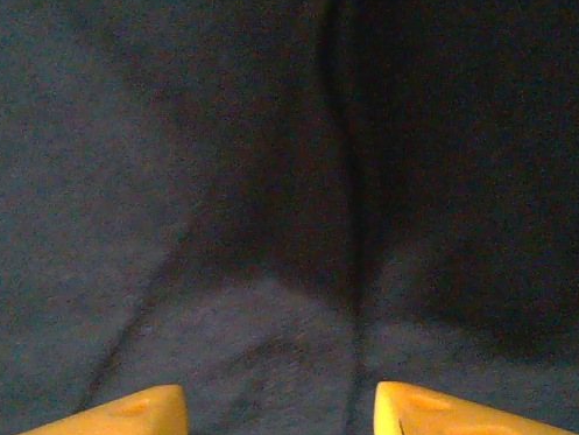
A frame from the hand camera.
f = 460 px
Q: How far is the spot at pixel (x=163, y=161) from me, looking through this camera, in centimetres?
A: Around 12.0 cm.
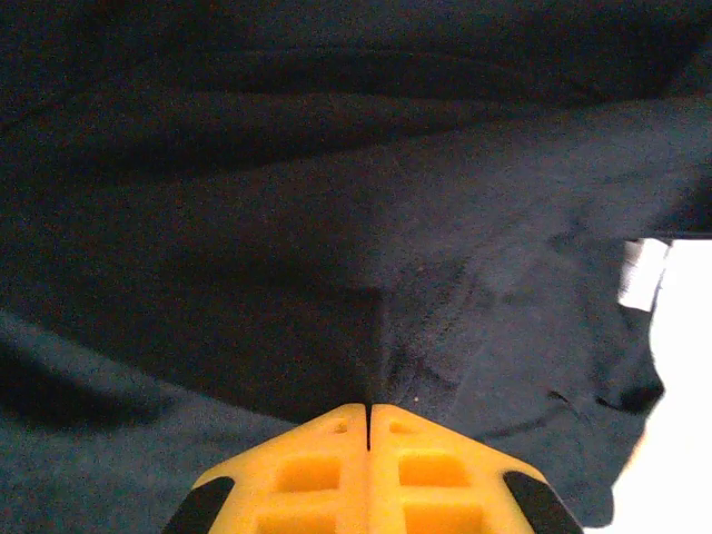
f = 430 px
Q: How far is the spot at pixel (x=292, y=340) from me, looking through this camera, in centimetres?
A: Around 12.1 cm.
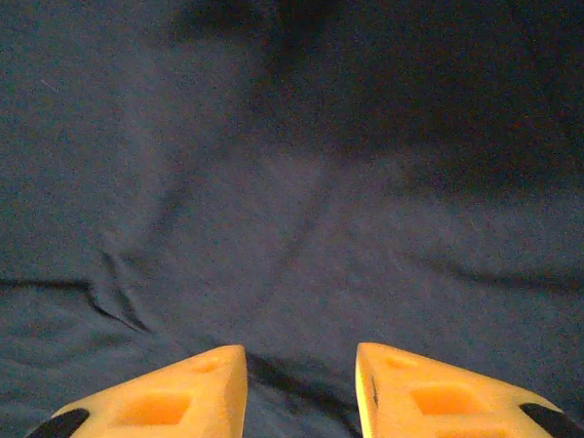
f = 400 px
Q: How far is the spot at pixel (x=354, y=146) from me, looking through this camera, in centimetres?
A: Around 14.1 cm.
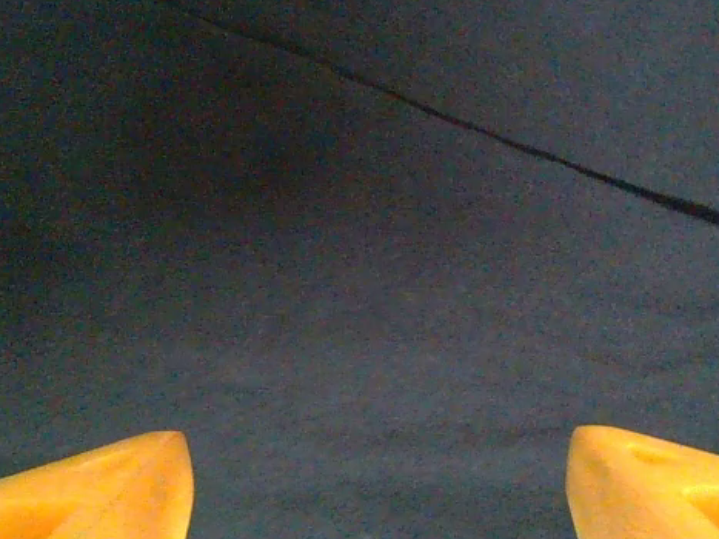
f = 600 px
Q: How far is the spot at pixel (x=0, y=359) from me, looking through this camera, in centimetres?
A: Around 13.1 cm.
